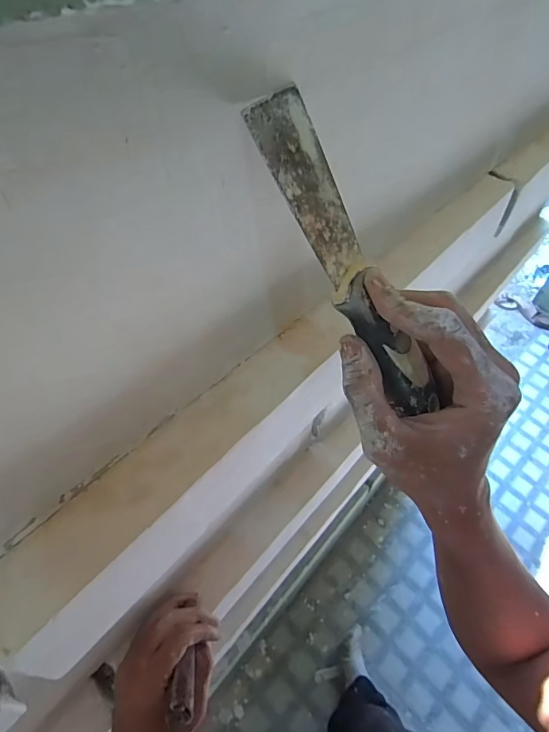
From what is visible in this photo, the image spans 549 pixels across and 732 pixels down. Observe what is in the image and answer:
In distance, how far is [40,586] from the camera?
207 mm

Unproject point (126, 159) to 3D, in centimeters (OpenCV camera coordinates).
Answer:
(-5.3, -7.4, 15.2)

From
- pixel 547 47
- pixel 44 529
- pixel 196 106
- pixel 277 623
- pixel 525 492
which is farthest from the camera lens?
pixel 525 492

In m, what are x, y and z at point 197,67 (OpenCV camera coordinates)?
(-0.028, -0.108, 0.154)

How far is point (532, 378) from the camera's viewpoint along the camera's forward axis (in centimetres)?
210.7

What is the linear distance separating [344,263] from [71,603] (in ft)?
0.698

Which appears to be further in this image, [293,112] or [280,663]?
[280,663]

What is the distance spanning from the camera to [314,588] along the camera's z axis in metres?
1.491

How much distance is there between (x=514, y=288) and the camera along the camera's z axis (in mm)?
2552

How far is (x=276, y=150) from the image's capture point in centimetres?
18.9

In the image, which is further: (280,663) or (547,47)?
(280,663)

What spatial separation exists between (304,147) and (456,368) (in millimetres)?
127

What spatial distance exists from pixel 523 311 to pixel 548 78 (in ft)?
7.446

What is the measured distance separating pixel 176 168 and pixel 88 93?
0.044m

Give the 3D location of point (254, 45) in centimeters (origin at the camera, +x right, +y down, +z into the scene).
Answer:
(-0.8, -12.5, 16.7)

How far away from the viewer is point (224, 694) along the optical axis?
124.7 cm

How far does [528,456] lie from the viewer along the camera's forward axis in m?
1.833

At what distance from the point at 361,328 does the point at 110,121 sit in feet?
0.474

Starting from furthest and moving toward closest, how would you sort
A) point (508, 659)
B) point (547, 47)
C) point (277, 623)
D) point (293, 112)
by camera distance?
1. point (277, 623)
2. point (547, 47)
3. point (508, 659)
4. point (293, 112)

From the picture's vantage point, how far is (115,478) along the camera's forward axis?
0.788 ft

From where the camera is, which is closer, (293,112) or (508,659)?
(293,112)

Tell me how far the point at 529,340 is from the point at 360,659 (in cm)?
186.5

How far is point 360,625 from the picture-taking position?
4.521ft
